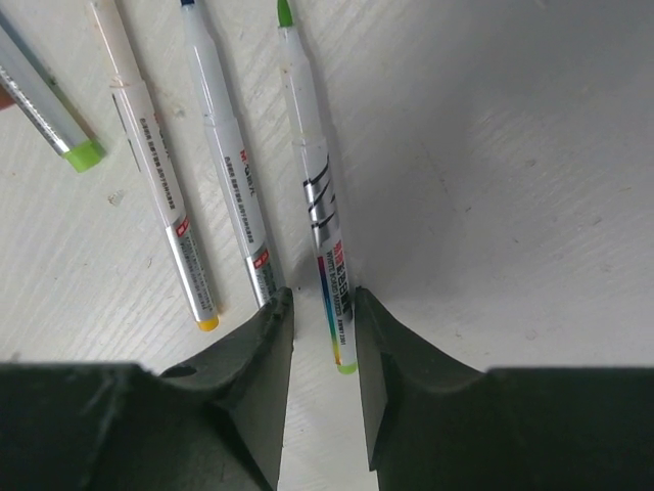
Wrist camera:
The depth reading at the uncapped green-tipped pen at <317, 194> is five inches.
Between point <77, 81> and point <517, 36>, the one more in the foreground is point <517, 36>.
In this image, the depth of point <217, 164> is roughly five inches.
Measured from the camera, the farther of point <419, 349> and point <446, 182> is point <446, 182>.
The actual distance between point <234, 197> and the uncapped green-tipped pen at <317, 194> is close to one inch.
